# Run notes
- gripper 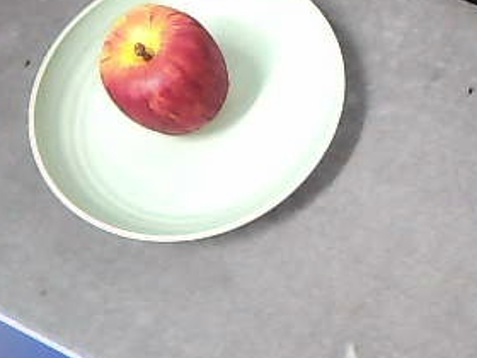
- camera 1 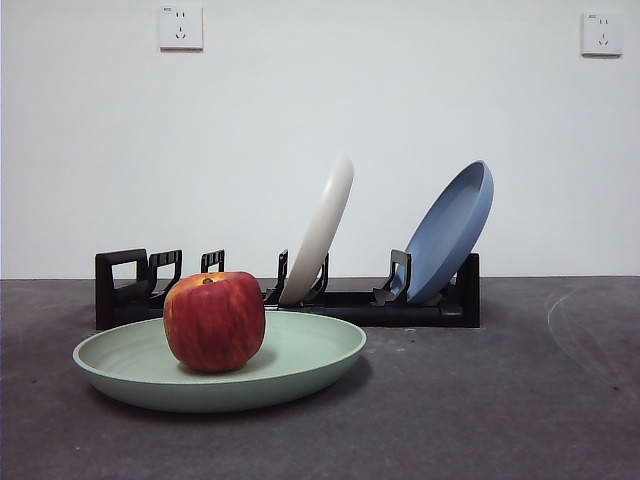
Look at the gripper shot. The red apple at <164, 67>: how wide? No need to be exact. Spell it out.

Eight centimetres.

